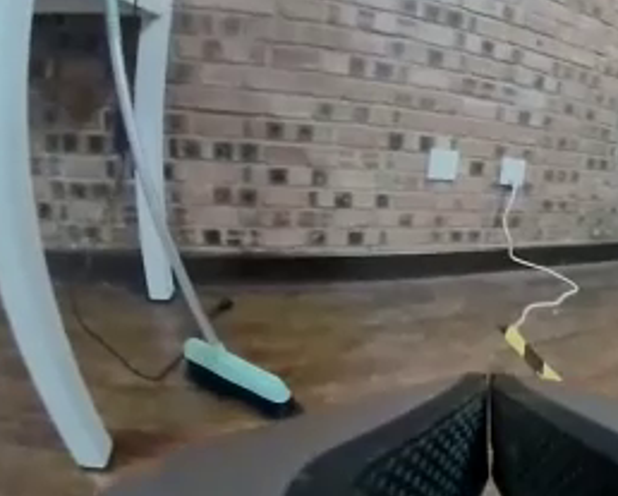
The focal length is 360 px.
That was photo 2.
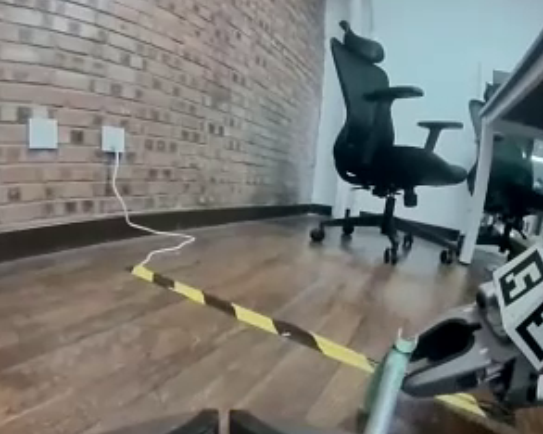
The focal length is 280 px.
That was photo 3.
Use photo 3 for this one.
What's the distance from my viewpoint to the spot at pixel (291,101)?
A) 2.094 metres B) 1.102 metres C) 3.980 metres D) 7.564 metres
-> A)
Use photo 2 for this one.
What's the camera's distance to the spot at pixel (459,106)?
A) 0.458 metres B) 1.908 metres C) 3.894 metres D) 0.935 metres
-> D)
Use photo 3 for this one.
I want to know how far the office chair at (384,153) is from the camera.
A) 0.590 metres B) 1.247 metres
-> B)
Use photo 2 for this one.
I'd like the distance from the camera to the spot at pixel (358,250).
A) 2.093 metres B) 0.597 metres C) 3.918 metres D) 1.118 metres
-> D)
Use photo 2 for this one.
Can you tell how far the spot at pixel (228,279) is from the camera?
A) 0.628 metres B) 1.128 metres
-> B)
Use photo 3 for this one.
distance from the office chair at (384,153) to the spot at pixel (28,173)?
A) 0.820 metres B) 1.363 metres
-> B)
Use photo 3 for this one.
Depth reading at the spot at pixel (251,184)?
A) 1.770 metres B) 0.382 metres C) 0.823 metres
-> A)
